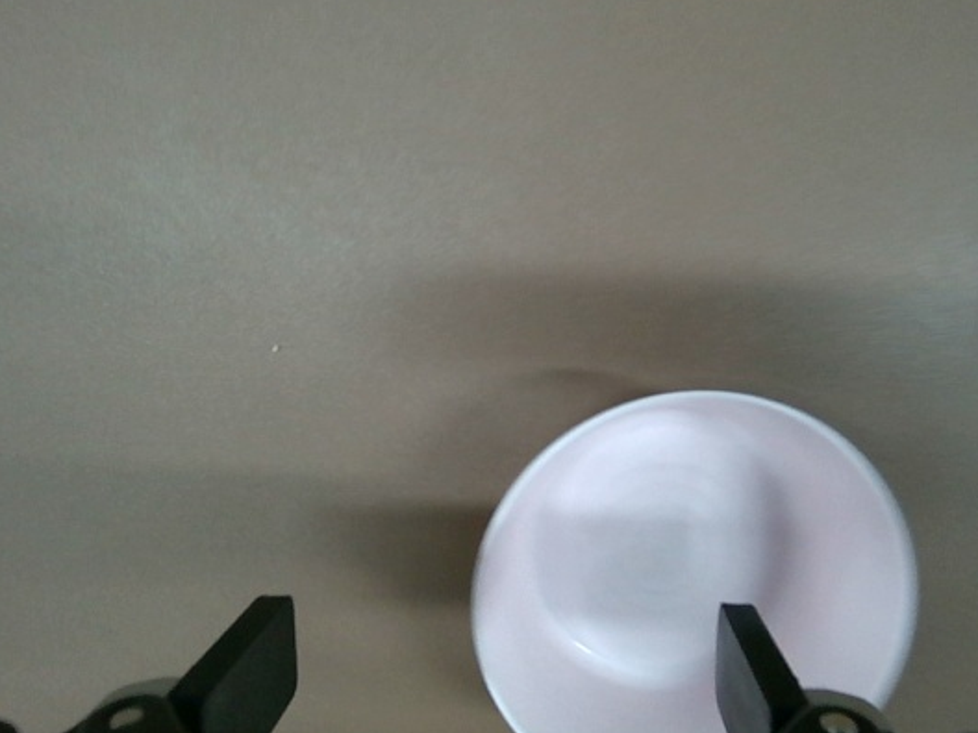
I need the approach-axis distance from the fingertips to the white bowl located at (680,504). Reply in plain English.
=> Still 0.066 metres.
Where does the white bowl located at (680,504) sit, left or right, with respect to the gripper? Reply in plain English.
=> The white bowl located at (680,504)? right.
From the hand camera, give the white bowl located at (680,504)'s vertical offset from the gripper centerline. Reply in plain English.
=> About 0.015 metres up.
